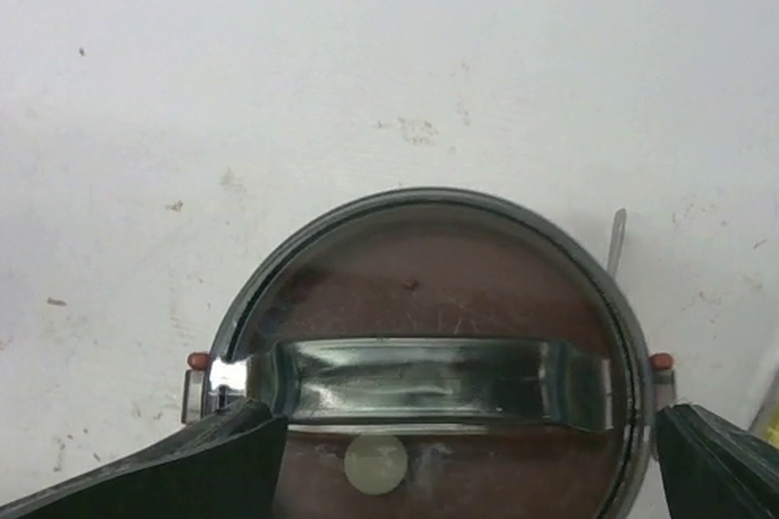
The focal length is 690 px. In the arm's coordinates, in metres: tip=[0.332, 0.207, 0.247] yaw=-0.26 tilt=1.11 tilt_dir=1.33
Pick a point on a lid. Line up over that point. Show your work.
Lid: at (483, 364)
Spot straight below the gripper: (473, 425)
Offset right in the image: about 0.003 m
Offset up in the image: about 0.016 m
Image right, in the arm's axes = (cos(yaw), sin(yaw)) = (cos(-0.26), sin(-0.26)) = (0.966, -0.257)
Image up, in the arm's axes = (-sin(yaw), cos(yaw)) = (0.257, 0.966)
Move = offset right * image right + offset up * image up = 0.003 * (0.966, -0.257) + 0.016 * (0.257, 0.966) = (0.007, 0.015) m
Target = tip + move = (0.332, 0.207) + (0.007, 0.015) = (0.339, 0.222) m
Length of the move = sqrt(0.007^2 + 0.015^2) = 0.017 m
Lined up already (within 0.02 m)? 0.017 < 0.02, so yes
